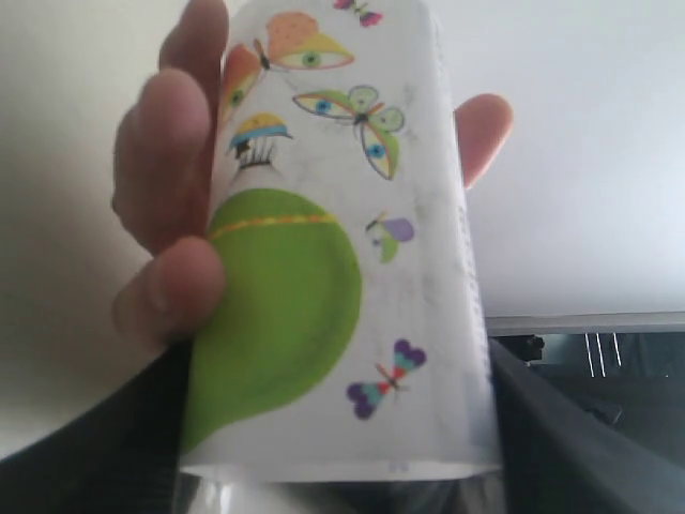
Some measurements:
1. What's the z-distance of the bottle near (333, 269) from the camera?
~88 millimeters
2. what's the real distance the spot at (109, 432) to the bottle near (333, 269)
~41 millimeters
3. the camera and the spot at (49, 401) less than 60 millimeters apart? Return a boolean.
False
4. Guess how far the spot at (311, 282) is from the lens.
~87 millimeters
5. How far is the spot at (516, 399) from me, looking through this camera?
~90 millimeters
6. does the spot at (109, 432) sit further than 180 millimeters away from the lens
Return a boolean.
False
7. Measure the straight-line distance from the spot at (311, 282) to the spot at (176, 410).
~33 millimeters
